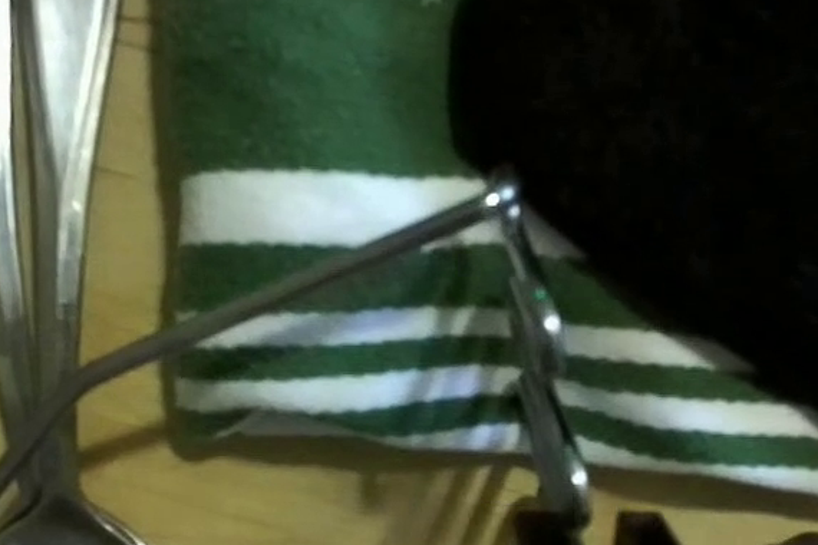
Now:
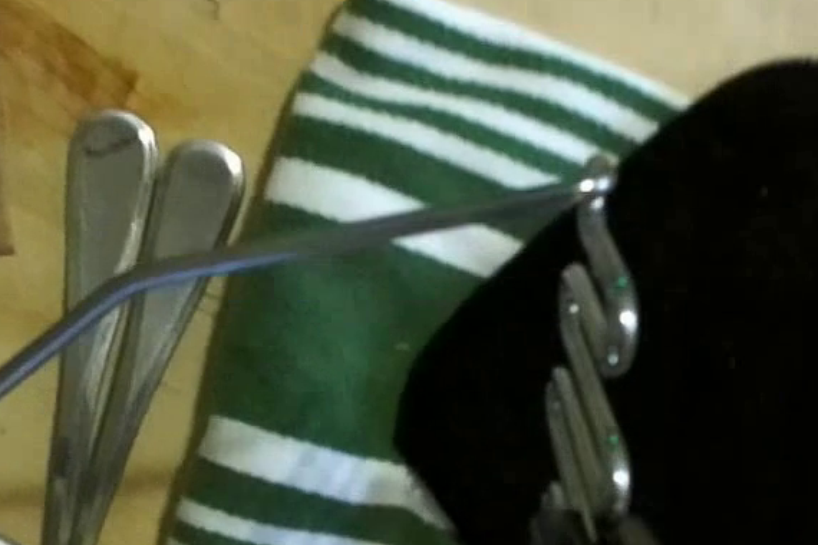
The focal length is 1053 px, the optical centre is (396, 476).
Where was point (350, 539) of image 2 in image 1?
[431, 310]
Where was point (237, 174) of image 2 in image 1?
out of view
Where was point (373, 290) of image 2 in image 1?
out of view
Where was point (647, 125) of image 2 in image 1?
out of view
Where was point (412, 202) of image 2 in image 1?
out of view
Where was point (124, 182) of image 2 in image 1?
out of view
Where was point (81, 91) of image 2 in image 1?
out of view
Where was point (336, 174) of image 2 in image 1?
out of view
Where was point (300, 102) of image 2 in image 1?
out of view
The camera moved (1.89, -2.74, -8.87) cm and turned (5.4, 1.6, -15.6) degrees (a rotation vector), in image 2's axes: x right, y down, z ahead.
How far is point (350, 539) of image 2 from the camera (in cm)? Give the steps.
Same point in image 1: (431, 310)
Lens distortion: small
With the camera's turn undone = (431, 310) rotated by (-5.4, -1.6, 15.6) degrees = (431, 421)
Shift in y = 421 - 539 = -118 px
Pixels from centre = 421 - 476 = -55 px
Depth = (focal length * move down - pixels from centre * move ahead) / shift = (1053 * (-2.74) - (-55) * (-8.87)) / (-118) = (-2885.22 - 487.85) / (-118) = -3373.07 / (-118) = 28.6 cm
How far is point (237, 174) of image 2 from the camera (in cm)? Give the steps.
Same point in image 1: out of view, so can't triangulate
Depth by eye ≈ 28.5 cm
